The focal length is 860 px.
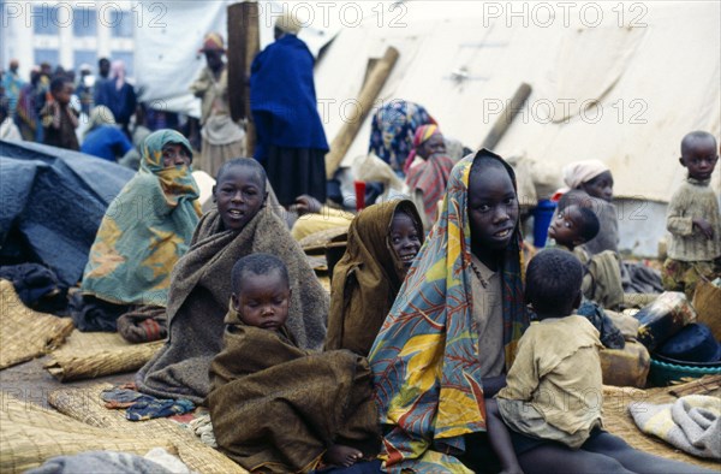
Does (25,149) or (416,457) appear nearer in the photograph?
(416,457)

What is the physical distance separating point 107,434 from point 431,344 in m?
1.19

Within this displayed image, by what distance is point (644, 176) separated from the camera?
7.78 meters

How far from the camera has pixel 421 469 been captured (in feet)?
9.48

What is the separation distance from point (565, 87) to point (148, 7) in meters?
6.38

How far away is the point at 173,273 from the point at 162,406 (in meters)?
0.66

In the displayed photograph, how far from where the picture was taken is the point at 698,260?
5.43 metres

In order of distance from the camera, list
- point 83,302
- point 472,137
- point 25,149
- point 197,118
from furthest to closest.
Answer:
point 197,118 > point 472,137 > point 25,149 > point 83,302

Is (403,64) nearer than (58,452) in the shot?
No

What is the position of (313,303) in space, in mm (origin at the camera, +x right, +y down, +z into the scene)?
(-219, 308, 3953)

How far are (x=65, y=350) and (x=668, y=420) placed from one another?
3.12m

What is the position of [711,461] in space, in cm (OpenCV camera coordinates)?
(127, 81, 309)

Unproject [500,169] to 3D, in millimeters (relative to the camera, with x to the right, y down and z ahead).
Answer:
(493, -239, 3010)

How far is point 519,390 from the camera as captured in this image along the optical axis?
289 centimetres

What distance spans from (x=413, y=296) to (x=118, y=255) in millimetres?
2655

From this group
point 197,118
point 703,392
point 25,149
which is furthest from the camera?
point 197,118

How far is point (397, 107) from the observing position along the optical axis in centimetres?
840

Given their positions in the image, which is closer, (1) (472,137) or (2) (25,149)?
(2) (25,149)

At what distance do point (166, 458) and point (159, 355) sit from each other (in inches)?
54.0

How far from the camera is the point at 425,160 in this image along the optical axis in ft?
24.0

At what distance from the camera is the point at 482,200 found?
9.79ft

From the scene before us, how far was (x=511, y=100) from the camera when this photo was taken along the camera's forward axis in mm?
9148

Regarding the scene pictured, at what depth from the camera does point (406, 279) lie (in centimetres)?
316
